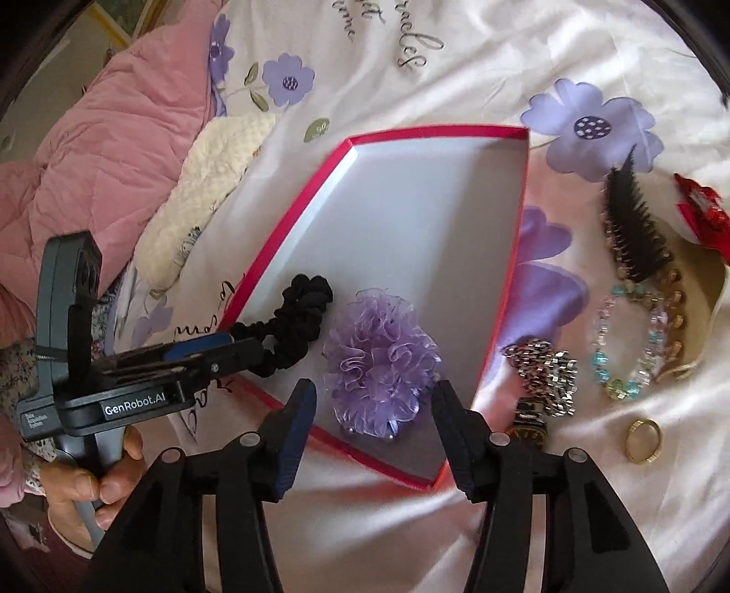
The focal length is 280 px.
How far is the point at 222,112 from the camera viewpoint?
1.735ft

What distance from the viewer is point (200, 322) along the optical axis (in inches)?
12.22

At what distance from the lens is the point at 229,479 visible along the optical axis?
0.190 ft

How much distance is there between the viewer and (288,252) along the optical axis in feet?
0.883

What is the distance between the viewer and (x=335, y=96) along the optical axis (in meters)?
0.381

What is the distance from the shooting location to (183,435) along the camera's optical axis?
0.197 metres

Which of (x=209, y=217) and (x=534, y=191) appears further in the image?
(x=209, y=217)

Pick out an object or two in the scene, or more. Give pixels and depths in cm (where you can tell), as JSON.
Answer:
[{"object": "red bow clip", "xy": [701, 205]}, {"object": "lilac ruffled organza hair flower", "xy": [382, 360], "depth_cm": 15.0}, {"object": "silver link watch", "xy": [545, 369], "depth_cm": 13.3}, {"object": "gold ring", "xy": [643, 442]}, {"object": "black toothed hair comb", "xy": [631, 233]}, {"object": "floral bedsheet", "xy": [456, 73]}]

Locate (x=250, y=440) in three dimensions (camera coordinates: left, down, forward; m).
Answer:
(0.037, 0.039, 0.074)

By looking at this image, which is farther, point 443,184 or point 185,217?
point 185,217

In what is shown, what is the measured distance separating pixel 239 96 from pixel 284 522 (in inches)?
31.24

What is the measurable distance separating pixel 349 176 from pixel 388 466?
28.8cm

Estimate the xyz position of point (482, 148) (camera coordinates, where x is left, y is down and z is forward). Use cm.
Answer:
(-10.7, -15.6, 22.0)

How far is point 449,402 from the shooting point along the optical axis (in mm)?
97

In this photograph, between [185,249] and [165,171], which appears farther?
[165,171]

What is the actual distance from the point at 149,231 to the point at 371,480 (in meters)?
0.622

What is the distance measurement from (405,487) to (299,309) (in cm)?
14.4

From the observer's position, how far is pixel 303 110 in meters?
0.425
